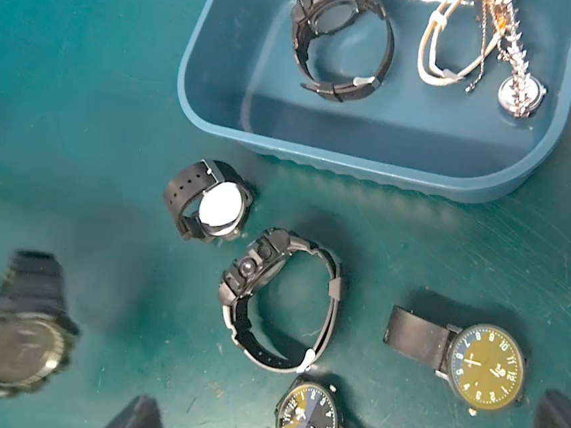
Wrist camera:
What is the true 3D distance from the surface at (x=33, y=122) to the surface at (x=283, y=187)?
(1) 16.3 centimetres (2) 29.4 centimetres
(2) 29.4 centimetres

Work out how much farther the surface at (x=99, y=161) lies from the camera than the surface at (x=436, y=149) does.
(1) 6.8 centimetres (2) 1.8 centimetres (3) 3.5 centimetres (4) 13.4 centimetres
(4) 13.4 centimetres

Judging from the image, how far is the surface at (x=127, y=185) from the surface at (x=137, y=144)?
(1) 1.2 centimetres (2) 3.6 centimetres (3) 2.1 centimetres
(2) 3.6 centimetres

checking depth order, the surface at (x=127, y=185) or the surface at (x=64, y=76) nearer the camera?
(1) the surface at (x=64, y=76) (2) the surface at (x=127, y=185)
(2) the surface at (x=127, y=185)

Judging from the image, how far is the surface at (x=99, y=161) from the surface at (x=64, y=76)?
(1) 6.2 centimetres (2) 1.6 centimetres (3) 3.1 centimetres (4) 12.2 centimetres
(4) 12.2 centimetres

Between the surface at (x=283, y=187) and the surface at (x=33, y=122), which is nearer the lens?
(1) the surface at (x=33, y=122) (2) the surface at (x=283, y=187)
(2) the surface at (x=283, y=187)

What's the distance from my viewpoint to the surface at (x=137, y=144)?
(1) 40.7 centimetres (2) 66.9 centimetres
(1) 40.7 centimetres

